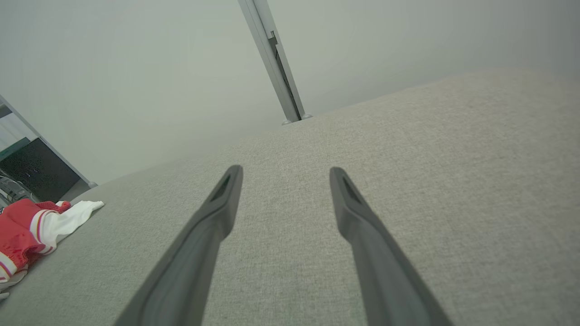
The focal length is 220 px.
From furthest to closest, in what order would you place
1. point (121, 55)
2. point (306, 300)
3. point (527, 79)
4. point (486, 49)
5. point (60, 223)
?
1. point (121, 55)
2. point (486, 49)
3. point (60, 223)
4. point (527, 79)
5. point (306, 300)

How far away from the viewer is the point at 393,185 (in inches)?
8.44

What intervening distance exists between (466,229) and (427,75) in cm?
58.8

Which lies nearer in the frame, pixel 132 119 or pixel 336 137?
pixel 336 137

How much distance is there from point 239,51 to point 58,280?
60.8 centimetres

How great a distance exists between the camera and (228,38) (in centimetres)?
60.4

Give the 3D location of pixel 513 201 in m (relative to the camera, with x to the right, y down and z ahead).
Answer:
(0.175, 0.032, 0.165)

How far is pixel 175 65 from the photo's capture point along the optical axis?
2.151ft

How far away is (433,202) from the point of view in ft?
0.616

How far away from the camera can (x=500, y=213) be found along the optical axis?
16.2 centimetres

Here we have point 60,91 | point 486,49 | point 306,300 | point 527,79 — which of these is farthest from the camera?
point 60,91

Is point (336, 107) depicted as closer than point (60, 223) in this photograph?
No

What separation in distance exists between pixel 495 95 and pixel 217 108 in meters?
0.679

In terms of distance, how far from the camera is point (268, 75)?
2.150ft

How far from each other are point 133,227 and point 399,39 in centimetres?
70.4

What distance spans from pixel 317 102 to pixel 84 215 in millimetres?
623

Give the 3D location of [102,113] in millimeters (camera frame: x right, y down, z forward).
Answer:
(-671, -168, 771)

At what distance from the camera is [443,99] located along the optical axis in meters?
0.309

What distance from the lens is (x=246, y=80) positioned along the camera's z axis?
0.667 metres

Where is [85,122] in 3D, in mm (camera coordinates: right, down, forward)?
(-764, -144, 797)

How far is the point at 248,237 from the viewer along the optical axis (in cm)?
22.5

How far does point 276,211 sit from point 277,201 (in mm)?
13
